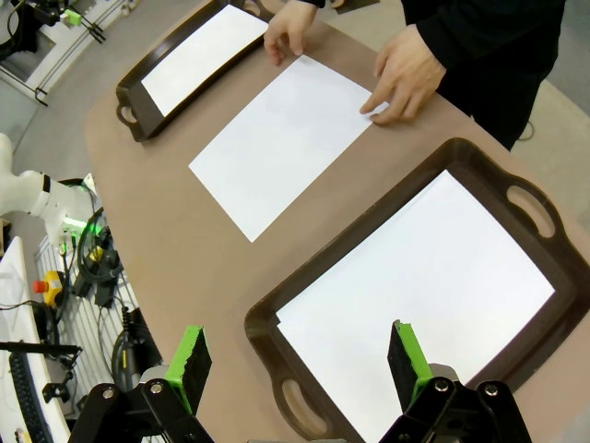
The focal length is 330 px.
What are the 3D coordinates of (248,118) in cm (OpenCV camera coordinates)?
(-8.9, -19.6, 55.6)

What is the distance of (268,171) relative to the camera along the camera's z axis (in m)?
0.509

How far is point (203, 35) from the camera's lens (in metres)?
0.683

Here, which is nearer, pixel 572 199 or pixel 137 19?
pixel 572 199

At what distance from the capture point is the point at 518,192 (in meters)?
0.365

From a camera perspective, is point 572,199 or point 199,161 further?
point 572,199

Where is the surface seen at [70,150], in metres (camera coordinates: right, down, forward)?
(-1.919, -0.672, 2.284)

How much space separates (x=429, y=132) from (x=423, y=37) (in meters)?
0.137

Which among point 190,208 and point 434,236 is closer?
point 434,236

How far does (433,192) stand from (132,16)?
12.437 feet

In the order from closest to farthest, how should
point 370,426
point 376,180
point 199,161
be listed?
point 370,426 → point 376,180 → point 199,161

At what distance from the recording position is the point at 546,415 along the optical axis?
28.1 cm

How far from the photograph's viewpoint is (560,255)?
326 millimetres

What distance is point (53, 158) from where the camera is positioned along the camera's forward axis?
2398mm

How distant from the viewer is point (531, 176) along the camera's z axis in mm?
358

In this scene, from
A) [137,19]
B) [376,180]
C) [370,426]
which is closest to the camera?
[370,426]

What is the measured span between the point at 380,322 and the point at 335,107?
1.083 feet

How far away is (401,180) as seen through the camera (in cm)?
40.2

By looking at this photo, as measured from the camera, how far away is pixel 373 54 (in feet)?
1.674

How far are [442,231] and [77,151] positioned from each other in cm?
275.4

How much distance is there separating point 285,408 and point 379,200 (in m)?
0.281

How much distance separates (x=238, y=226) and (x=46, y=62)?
4173mm

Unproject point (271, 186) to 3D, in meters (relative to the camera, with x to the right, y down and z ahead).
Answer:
(-0.042, -0.067, 0.499)
